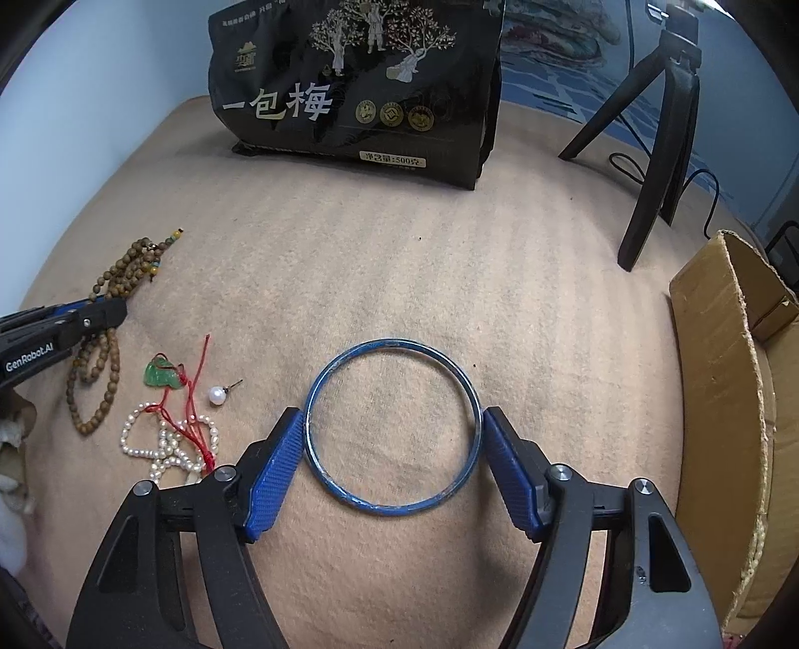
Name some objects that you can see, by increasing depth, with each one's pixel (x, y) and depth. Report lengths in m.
white pearl bracelet: [168, 454]; 0.109 m
pearl earring: [217, 395]; 0.121 m
green jade pendant: [160, 372]; 0.129 m

